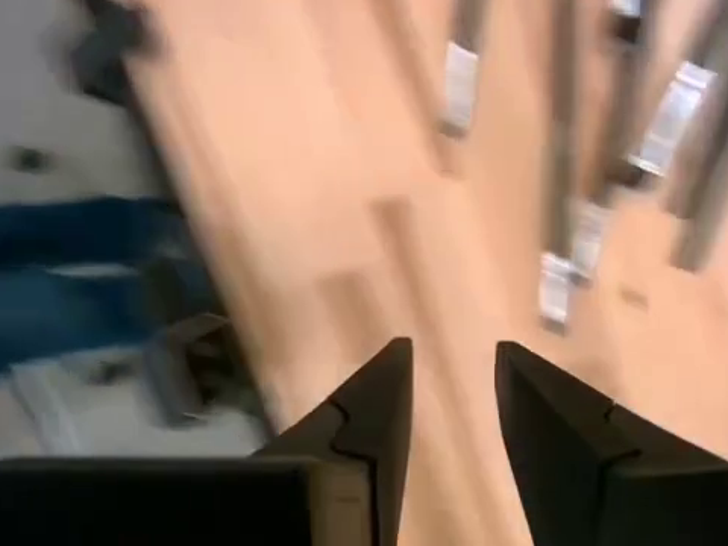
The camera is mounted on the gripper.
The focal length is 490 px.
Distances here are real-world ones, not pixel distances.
Query: Give an estimate of the distance between the spot at pixel <507, 483> and the spot at pixel <264, 345>.
Result: 148mm.
Query: Of the spot at pixel <530, 284> and the spot at pixel <264, 345>, which is a longer way from the camera?
Result: The spot at pixel <264, 345>.
Query: Which is the far one, the spot at pixel <199, 288> or the spot at pixel <622, 416>?
Result: The spot at pixel <199, 288>.
